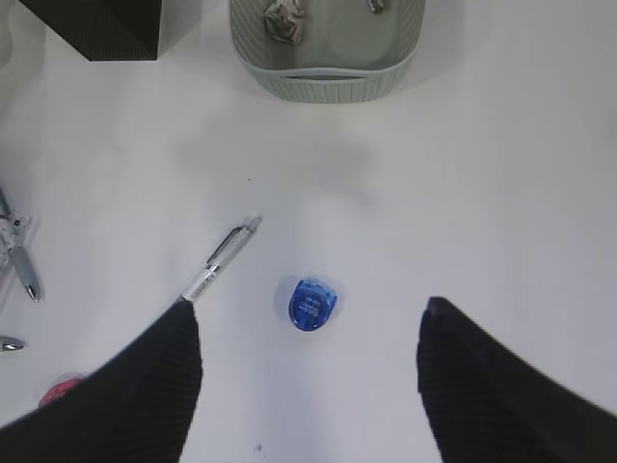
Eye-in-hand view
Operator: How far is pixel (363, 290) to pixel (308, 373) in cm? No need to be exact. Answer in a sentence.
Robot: The vector from pixel (363, 290) to pixel (308, 373) has a length of 9 centimetres.
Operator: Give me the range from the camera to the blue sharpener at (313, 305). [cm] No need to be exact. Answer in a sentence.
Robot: The z-distance from the camera to the blue sharpener at (313, 305) is 40 centimetres.
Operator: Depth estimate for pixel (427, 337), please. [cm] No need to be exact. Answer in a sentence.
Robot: The depth of pixel (427, 337) is 11 centimetres.
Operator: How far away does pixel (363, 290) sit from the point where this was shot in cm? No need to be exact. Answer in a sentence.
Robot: From where the picture was taken, pixel (363, 290) is about 42 centimetres away.
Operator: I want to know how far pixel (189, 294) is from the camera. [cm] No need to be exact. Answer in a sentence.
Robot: From the look of it, pixel (189, 294) is 42 centimetres from the camera.
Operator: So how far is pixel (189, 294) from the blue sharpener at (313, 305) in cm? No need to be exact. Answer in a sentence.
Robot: Measured in 3D, the distance from pixel (189, 294) to the blue sharpener at (313, 305) is 11 centimetres.
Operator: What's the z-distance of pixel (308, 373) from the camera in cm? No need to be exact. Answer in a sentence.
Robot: From the look of it, pixel (308, 373) is 41 centimetres from the camera.
